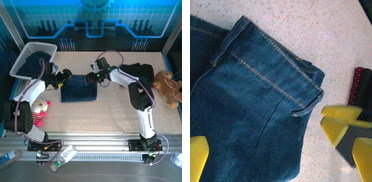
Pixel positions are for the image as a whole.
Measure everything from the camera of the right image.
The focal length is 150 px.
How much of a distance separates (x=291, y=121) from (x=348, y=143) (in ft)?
0.304

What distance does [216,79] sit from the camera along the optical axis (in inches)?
6.30

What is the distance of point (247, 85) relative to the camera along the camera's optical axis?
18.1cm

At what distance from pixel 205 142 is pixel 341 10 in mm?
424

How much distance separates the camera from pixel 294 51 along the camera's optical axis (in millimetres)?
280

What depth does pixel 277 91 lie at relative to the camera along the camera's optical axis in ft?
0.669

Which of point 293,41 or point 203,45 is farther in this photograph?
point 293,41

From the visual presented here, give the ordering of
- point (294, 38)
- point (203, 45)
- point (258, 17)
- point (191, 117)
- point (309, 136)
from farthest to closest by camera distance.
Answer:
point (309, 136)
point (294, 38)
point (258, 17)
point (203, 45)
point (191, 117)

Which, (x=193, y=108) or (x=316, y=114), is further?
(x=316, y=114)

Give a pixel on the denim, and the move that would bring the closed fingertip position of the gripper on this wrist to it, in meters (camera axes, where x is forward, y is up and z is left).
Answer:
(251, 106), offset (0.101, 0.014, 0.038)

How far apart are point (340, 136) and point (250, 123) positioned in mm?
117

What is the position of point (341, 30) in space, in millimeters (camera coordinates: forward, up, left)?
(389, 160, -160)

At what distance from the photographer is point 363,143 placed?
0.273 feet

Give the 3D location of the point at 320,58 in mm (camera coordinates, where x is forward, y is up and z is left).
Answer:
(338, 74, -90)

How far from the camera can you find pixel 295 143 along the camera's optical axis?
0.257 metres

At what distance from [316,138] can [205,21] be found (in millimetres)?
327

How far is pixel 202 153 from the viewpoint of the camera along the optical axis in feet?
0.285

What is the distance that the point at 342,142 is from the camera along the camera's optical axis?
185 millimetres
